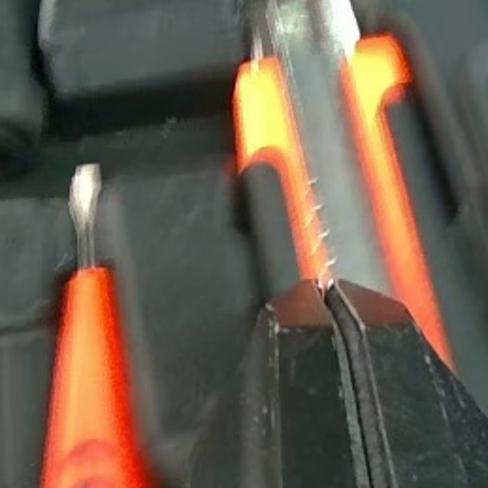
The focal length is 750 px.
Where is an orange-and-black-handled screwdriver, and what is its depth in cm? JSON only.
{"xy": [317, 161], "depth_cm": 11.4}
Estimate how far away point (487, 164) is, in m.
0.11
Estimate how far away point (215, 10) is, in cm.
12.9
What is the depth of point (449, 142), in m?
0.12
